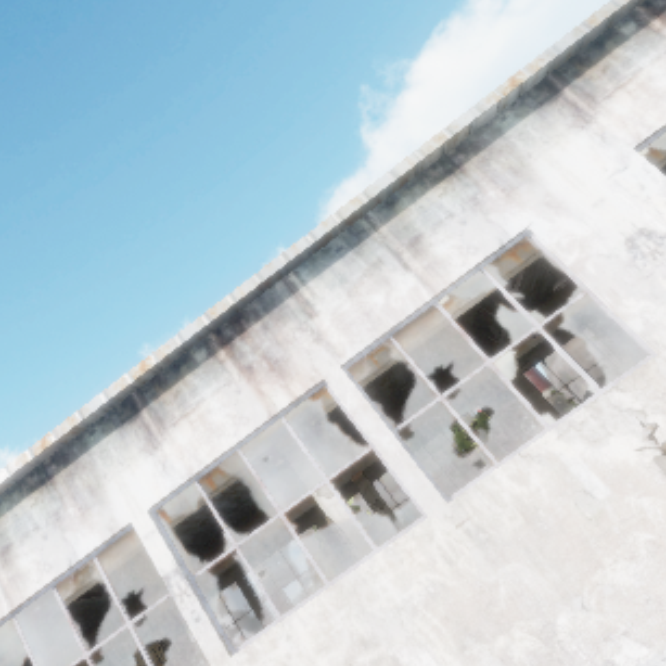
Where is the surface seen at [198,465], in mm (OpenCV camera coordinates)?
(-2367, 2255, 11646)

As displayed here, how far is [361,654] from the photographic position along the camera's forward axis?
419 inches

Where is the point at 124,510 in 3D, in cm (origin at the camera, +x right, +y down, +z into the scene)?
(-366, 308, 1161)

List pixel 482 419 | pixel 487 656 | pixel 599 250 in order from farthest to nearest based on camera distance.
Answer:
1. pixel 482 419
2. pixel 599 250
3. pixel 487 656

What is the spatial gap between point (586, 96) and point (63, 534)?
37.9ft

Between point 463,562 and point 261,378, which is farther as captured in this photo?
point 261,378

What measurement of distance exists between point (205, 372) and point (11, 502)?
14.2 feet

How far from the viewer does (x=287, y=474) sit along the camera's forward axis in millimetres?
28096

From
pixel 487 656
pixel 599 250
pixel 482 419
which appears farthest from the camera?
pixel 482 419

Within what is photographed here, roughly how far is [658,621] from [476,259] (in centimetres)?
558

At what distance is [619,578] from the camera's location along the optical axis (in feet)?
34.5

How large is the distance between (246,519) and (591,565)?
20.8 metres

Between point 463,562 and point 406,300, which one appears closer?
point 463,562

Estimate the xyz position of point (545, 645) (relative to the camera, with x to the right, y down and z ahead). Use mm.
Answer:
(2743, 4265, 10416)

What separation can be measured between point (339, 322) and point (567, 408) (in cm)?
2538

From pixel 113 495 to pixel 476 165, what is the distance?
838 cm

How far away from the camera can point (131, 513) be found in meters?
11.6

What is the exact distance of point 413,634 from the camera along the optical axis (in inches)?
418

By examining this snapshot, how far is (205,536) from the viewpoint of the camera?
28307 mm

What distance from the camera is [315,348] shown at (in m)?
11.9

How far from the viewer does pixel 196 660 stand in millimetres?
25472

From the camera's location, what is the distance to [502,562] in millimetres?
10730
